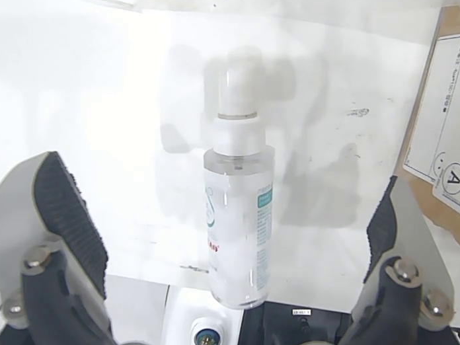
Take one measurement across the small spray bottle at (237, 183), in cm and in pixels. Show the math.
Actual size ≈ 3.6 cm
Edge pixels: (205, 183), (271, 183)
Apparent size = 271 − 205 = 66 px
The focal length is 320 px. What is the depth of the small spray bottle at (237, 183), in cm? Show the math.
Distance from the camera = focal length × actual size / apparent size = 320 × 3.6 / 66 = 17.5 cm
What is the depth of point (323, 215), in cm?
21.1
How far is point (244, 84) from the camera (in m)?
0.166
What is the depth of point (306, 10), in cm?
16.9
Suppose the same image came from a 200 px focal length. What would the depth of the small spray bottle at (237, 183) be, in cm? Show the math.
Distance from the camera = focal length × actual size / apparent size = 200 × 3.6 / 66 = 10.9 cm
